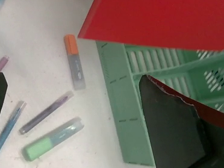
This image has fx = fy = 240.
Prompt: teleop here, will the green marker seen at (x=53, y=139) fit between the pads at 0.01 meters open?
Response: No

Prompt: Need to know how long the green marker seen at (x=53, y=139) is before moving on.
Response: Approx. 0.12 meters

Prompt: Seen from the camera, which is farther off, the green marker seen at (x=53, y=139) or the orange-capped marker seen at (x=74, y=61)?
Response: The orange-capped marker

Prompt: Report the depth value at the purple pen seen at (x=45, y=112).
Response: Approx. 0.43 meters

